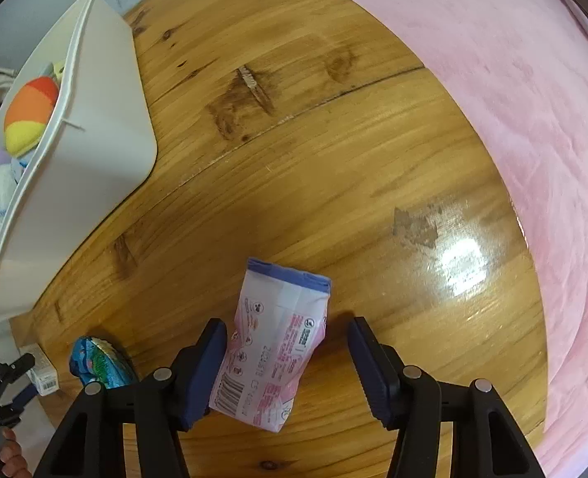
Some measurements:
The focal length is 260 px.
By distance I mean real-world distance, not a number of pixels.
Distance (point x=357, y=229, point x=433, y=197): 4.4 centimetres
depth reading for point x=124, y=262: 14.6 centimetres
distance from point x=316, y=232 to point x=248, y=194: 4.1 centimetres
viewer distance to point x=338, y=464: 11.8 centimetres
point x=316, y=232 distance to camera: 12.6 centimetres
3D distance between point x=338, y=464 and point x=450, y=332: 11.4 centimetres
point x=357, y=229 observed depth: 12.2 centimetres
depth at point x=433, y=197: 11.6 centimetres
